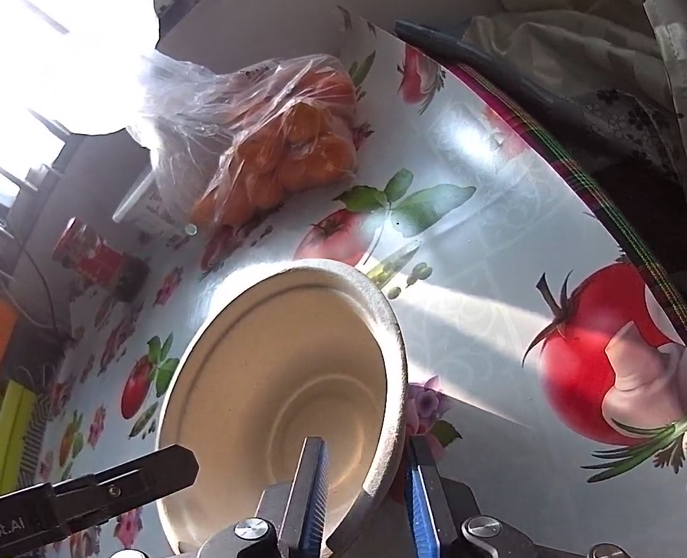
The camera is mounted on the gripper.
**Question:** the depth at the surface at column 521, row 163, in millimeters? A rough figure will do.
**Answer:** 185 mm

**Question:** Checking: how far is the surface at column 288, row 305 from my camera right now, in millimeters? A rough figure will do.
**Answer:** 183 mm

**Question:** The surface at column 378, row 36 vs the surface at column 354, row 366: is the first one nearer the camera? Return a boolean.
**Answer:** false

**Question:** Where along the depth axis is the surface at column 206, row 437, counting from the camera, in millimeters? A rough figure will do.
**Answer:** 180 mm

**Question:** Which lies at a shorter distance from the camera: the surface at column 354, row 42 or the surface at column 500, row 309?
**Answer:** the surface at column 500, row 309

